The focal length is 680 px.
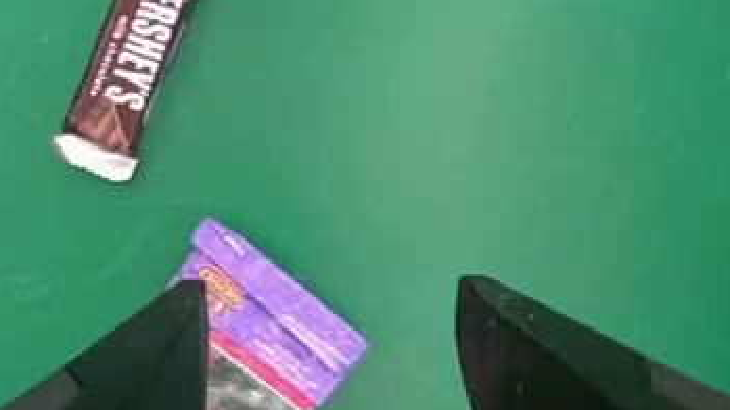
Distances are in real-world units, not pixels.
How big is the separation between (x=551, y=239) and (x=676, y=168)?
54 millimetres

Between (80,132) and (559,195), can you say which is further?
(559,195)

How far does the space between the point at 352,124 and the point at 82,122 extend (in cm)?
9.7

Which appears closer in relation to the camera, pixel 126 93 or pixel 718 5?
pixel 126 93

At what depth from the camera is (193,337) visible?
0.283 ft

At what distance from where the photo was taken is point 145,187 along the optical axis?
0.241 meters

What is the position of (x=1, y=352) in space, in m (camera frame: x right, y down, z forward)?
(-0.131, 0.054, 0.230)

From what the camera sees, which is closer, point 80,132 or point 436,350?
point 80,132

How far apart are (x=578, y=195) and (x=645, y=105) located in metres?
0.042

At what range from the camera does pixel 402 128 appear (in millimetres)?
256

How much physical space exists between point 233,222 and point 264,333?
0.138 ft

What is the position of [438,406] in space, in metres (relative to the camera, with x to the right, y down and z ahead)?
(0.025, 0.073, 0.253)

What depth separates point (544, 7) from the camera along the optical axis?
0.870ft

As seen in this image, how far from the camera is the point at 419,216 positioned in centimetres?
25.5

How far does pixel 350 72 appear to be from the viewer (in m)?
0.254

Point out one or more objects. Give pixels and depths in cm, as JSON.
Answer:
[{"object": "purple candy packet", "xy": [264, 348], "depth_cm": 23.1}, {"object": "dark brown mini bar", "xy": [132, 59], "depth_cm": 23.3}]

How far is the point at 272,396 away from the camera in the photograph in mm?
233

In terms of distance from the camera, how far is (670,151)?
0.884 feet
